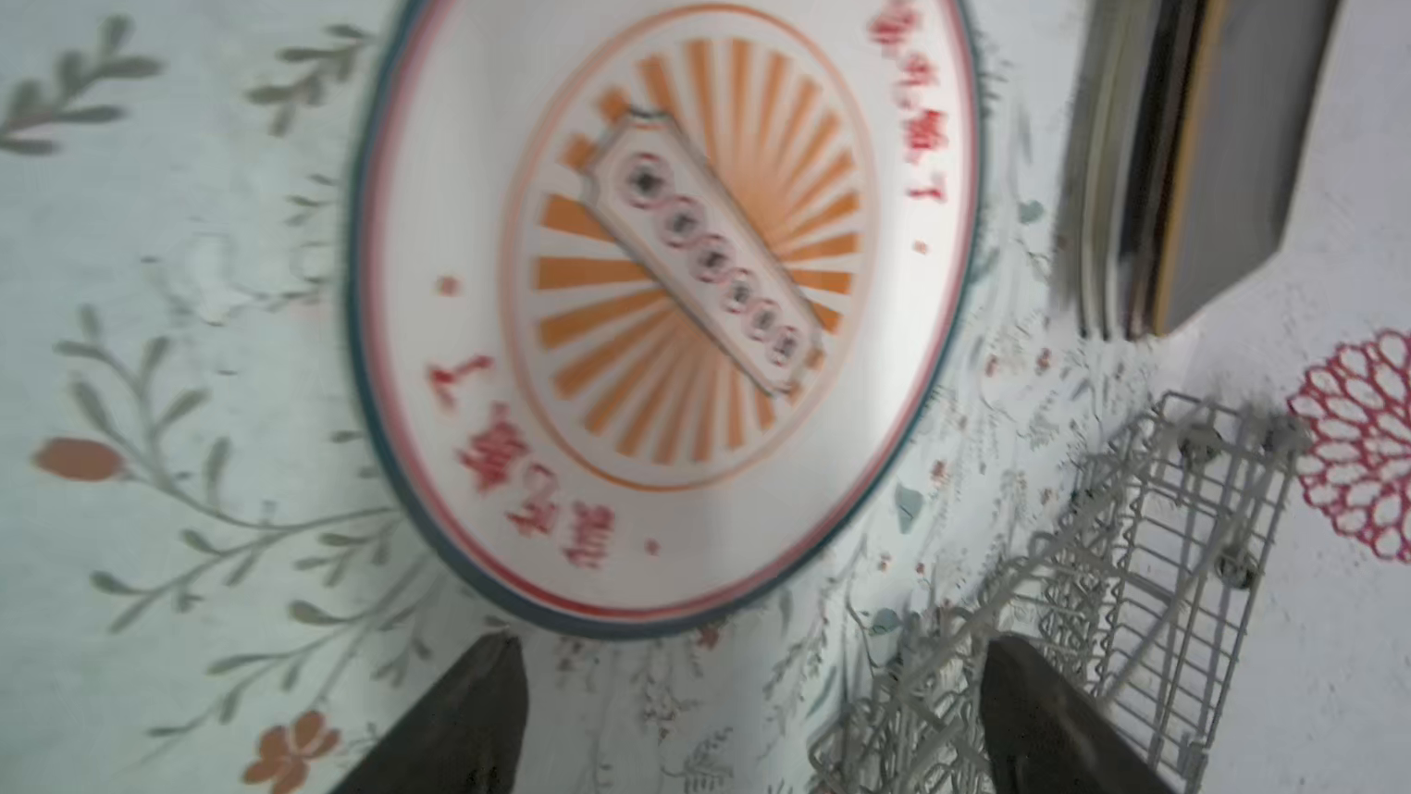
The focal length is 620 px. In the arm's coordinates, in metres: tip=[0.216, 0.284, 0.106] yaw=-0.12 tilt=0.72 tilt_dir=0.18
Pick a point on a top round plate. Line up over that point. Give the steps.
Top round plate: at (661, 227)
Where the gripper would land: (565, 491)
Offset right in the picture ≈ 0.027 m
Offset up in the picture ≈ 0.054 m
Picture right, in the arm's axes = (cos(yaw), sin(yaw)) = (cos(-0.12), sin(-0.12)) = (0.993, -0.120)
Picture up, in the arm's axes = (-sin(yaw), cos(yaw)) = (0.120, 0.993)
Move = offset right × picture right + offset up × picture up = 0.027 × (0.993, -0.120) + 0.054 × (0.120, 0.993) = (0.033, 0.050) m
Goal = tip + move = (0.216, 0.284) + (0.033, 0.050) = (0.249, 0.334) m
Length of the move = √(0.033² + 0.050²) = 0.060 m
Lined up before moving (within 0.02 m)? 0.060 ≥ 0.02, so no
